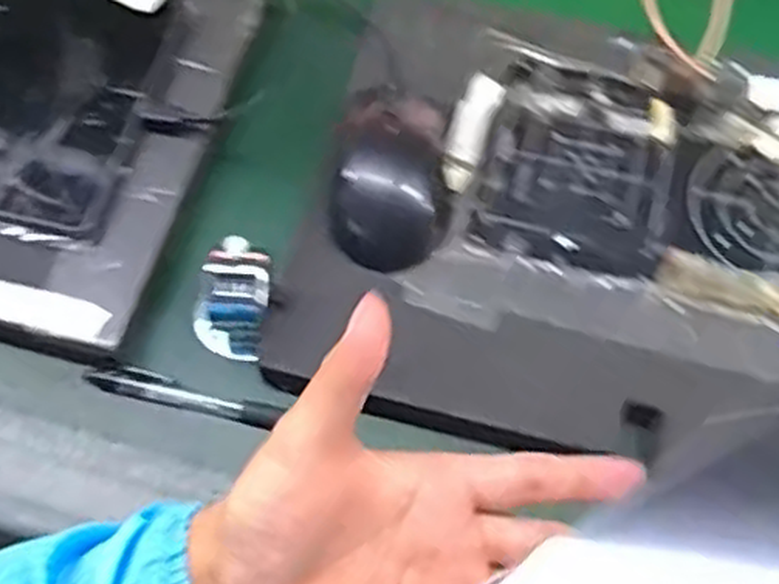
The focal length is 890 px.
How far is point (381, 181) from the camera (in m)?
0.472
